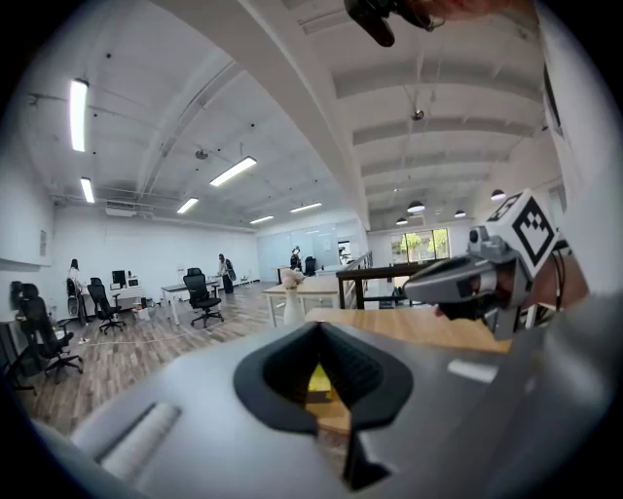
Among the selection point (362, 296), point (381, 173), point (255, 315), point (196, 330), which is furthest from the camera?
point (381, 173)

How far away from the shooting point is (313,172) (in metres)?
4.297

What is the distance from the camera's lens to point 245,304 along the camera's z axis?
12.166ft

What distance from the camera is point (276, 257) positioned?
6218 millimetres

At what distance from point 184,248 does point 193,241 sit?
0.422 meters

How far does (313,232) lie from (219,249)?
398.3cm

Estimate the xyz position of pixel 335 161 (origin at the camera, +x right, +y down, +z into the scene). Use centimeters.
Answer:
(22.7, -99.2, 150.9)

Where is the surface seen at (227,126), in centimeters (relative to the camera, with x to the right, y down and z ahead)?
(-165.1, -231.1, 203.6)

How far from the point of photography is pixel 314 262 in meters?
5.779

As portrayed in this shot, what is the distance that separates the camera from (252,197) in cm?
521.8

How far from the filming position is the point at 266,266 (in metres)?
6.311

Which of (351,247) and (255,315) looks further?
(351,247)

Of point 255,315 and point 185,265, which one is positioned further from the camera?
point 185,265

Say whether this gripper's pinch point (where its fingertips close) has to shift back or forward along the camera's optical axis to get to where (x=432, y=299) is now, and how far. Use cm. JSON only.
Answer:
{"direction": "forward", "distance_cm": 2.1}

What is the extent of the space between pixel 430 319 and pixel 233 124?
12.323 ft

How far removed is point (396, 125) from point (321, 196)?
3848 mm

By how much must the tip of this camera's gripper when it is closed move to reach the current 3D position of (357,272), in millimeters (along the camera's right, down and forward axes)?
(328, 132, 1021)

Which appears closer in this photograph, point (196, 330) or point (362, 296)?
point (362, 296)

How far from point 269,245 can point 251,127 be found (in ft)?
15.563

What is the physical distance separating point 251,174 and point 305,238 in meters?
3.108

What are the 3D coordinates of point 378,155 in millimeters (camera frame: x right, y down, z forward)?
(1759, -2623, 3529)

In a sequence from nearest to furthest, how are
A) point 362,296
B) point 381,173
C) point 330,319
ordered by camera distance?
point 330,319 < point 362,296 < point 381,173

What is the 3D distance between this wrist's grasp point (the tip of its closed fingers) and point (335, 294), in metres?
1.480

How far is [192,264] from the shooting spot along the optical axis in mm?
4358

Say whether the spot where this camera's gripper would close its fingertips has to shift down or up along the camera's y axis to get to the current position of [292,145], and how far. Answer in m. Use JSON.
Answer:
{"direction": "up", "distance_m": 2.472}

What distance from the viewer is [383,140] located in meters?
2.934

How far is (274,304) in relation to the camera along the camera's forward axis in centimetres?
354.8
